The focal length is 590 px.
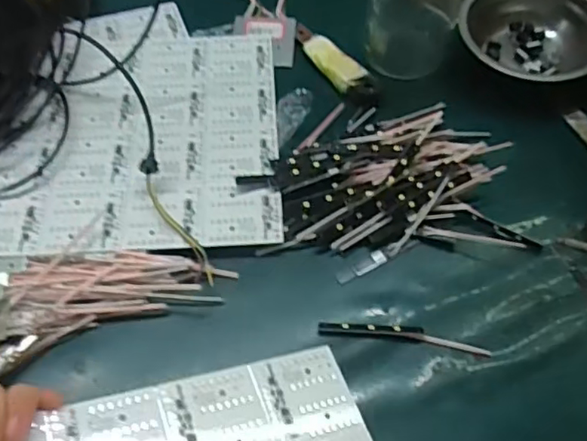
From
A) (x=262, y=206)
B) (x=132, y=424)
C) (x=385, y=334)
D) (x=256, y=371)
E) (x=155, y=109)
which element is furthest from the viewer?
(x=155, y=109)

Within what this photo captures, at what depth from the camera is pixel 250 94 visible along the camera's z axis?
50.0 cm

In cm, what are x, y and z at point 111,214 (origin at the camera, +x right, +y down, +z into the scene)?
(-13.2, -0.4, 42.9)

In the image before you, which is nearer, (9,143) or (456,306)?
(456,306)

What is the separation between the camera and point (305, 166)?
1.469 feet

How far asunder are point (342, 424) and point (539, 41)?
390 millimetres

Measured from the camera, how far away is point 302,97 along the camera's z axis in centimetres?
46.8

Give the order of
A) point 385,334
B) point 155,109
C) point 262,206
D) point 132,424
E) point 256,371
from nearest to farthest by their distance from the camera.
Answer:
point 132,424, point 256,371, point 385,334, point 262,206, point 155,109

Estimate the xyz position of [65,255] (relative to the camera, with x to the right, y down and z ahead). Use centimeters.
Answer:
(-15.5, 2.4, 40.2)

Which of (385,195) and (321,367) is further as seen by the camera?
(385,195)

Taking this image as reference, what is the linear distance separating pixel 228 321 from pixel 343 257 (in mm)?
94

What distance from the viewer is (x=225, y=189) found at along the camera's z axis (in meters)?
0.44

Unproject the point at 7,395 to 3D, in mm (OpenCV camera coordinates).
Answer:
(-140, 86, 290)

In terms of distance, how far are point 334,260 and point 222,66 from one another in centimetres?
21.2

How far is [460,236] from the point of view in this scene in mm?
421

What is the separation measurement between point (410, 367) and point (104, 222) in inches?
9.24

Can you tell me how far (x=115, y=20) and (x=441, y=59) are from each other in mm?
308

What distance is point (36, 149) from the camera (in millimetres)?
462

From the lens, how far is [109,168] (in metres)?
0.45

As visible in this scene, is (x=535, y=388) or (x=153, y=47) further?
(x=153, y=47)

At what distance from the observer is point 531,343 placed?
387 millimetres

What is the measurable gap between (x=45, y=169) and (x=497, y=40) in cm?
41.0

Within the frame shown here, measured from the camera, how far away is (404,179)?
1.413ft
